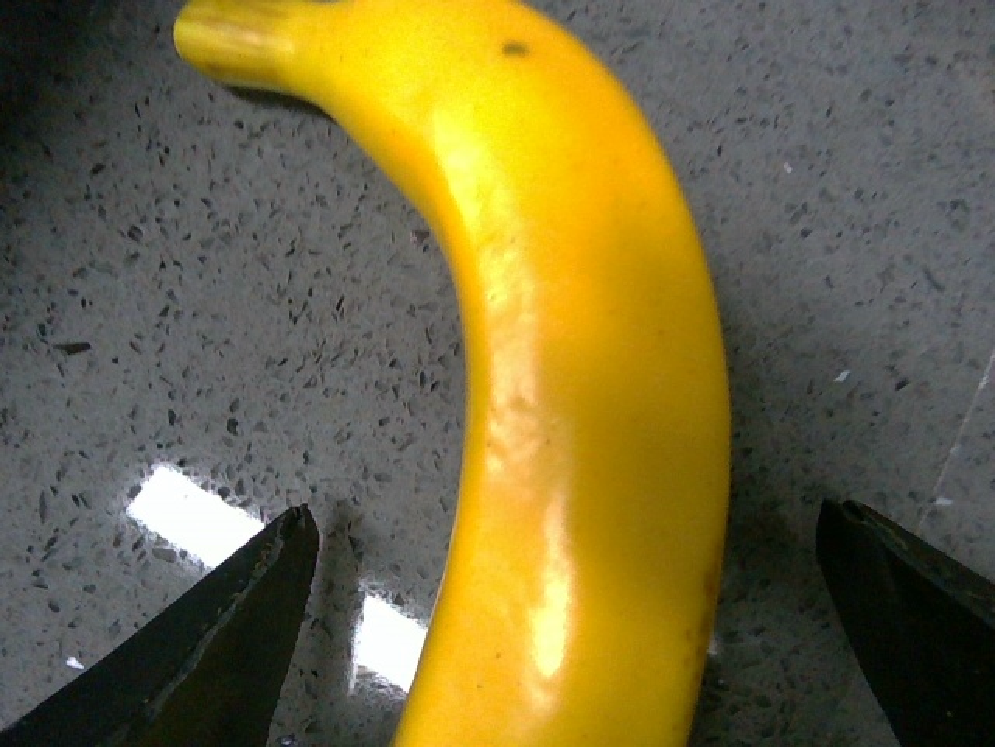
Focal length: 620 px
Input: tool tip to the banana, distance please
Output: 2.9 cm
